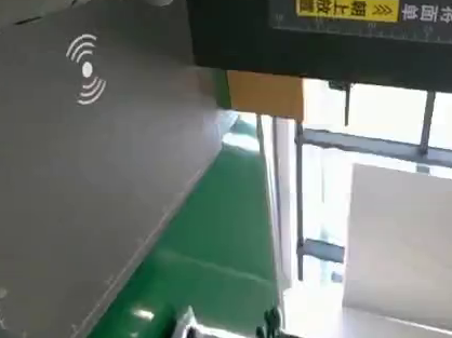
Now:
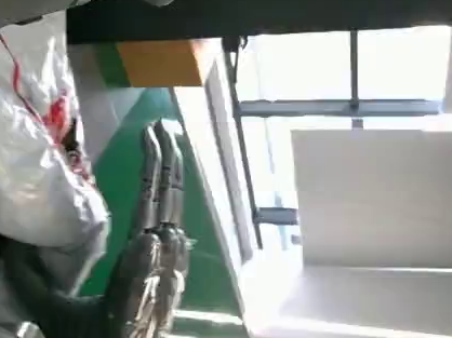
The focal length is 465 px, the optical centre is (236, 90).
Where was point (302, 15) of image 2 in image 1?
[443, 76]
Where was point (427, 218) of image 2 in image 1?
out of view
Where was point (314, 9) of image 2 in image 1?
out of view
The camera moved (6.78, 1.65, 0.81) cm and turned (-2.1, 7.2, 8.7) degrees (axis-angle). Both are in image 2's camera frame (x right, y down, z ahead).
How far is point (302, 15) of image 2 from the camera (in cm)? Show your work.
In image 1: (443, 76)
Lens distortion: small
Corrected for the turn = (443, 76) rotated by (2.1, -7.2, -8.7) degrees = (372, 34)
Parallax in x = 372 - 302 = 70 px
Pixels from centre = 372 - 236 = 136 px
Depth = (focal length * move right - pixels from centre * move ahead) / parallax = (465 * 6.78 - 136 * 0.81) / 70 = (3152.7 - 110.16) / 70 = 3042.54 / 70 = 43.5 cm
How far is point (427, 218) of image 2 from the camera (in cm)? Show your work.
In image 1: out of view, so can't triangulate
Depth ≈ 340.8 cm
